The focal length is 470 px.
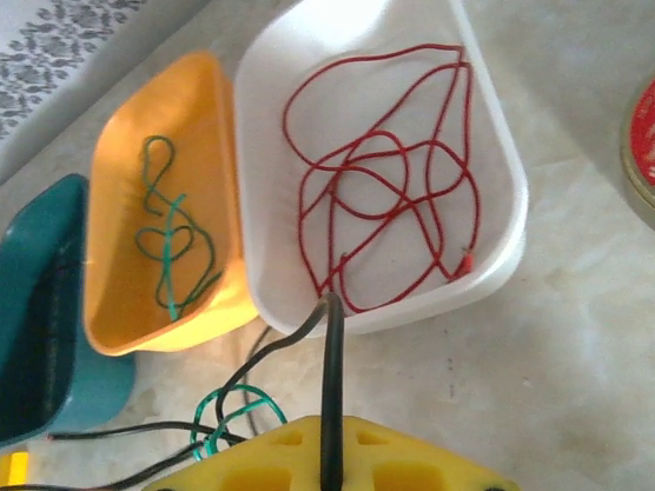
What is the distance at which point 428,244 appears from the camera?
0.933 ft

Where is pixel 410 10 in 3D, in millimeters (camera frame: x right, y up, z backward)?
(59, 166, -333)

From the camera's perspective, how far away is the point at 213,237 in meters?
0.400

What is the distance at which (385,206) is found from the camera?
0.318 metres

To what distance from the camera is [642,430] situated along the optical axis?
20.9 cm

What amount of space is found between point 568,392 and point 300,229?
18.8 centimetres

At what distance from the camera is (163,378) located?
386 millimetres

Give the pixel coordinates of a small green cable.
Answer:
(232, 412)

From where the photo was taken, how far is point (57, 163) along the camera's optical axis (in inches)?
24.62

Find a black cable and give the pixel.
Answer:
(331, 378)

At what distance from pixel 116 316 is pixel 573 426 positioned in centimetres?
33.3

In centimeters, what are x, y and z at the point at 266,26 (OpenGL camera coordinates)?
(-4.5, 16.2, -34.8)

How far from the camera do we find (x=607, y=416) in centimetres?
21.7

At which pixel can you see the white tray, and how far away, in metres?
(509, 178), 0.214 metres

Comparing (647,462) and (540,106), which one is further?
(540,106)

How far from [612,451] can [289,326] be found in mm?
167

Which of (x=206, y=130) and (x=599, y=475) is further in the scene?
(x=206, y=130)

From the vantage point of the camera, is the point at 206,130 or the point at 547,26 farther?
the point at 206,130

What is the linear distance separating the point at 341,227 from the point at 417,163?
69 millimetres

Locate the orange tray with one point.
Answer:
[167,319]

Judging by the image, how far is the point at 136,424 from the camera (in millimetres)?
385
